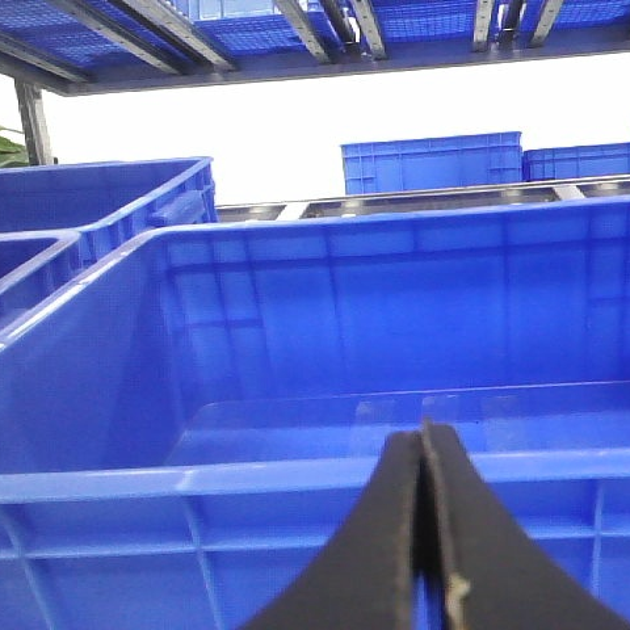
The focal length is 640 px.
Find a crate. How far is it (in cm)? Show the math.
Position in the image: (461, 160)
Opposite edges: (344, 170), (520, 157)
Apparent size = √((520 - 344)² + (170 - 157)²) = 176 px
Real size ≈ 41.8 cm
Depth = focal length · real size / apparent size = 640 · 41.8 / 176 = 152.0 cm
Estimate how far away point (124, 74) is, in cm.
210.7
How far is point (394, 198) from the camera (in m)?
1.185
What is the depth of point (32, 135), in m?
2.026
